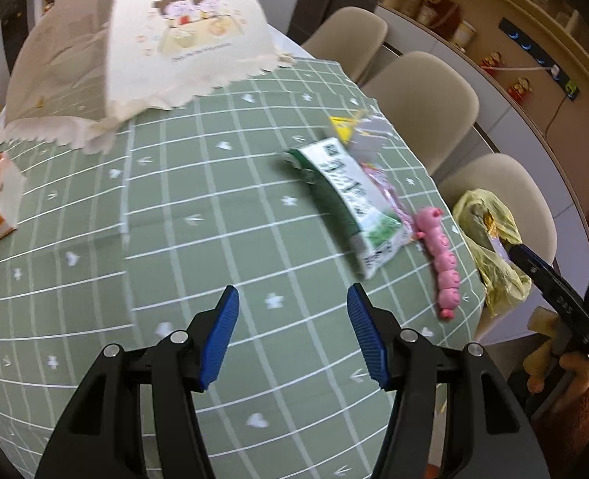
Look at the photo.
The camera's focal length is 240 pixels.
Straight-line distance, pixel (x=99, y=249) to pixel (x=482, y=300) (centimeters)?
49.2 centimeters.
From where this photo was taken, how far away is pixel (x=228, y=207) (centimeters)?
23.3 centimeters.
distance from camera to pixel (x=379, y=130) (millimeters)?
259 millimeters.
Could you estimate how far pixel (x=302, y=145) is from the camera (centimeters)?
29.9 centimeters.
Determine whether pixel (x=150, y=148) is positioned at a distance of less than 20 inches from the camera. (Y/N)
Y.
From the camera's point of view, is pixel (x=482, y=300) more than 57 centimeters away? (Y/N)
N.
